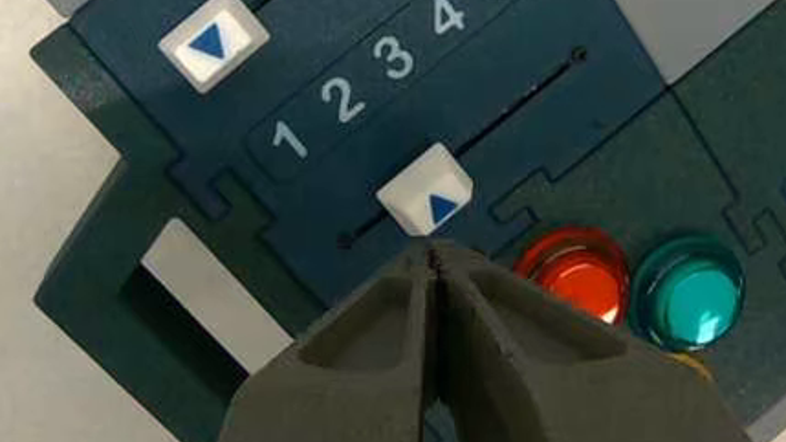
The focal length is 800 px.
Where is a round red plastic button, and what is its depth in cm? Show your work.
Pixel: (576, 276)
Endpoints: (535, 238), (627, 292)
Span in the image = √((627 - 535)² + (292 - 238)²) = 107 px
Actual span ≈ 2.6 cm
Depth = focal length · actual span / span in the image = 800 · 2.6 / 107 = 19.4 cm
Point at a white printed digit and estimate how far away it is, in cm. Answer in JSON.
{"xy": [343, 101], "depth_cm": 17.8}
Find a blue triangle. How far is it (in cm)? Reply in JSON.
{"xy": [444, 209], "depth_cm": 17.9}
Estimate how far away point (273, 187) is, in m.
0.18
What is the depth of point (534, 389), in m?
0.08
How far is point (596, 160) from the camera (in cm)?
19.5
